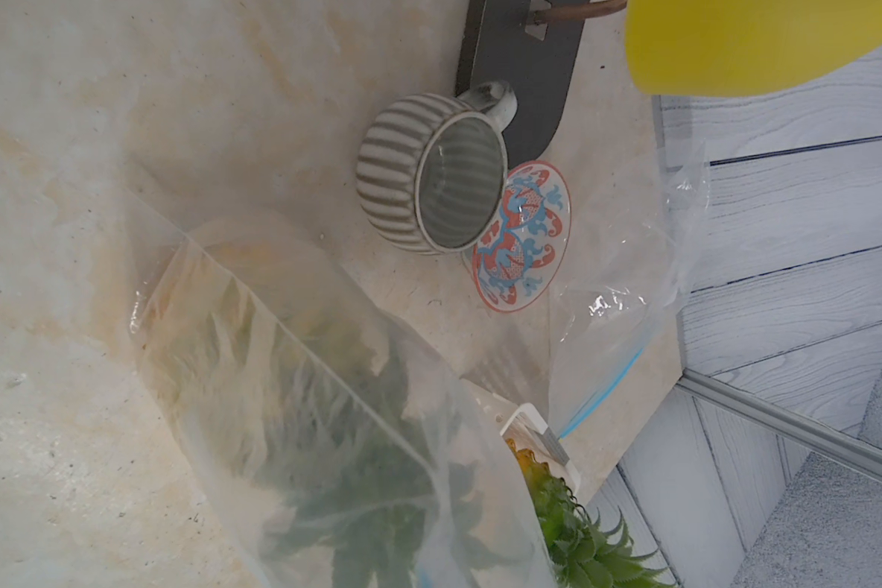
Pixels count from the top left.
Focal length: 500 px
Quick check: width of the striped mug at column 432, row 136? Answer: Just about 10.6 cm.
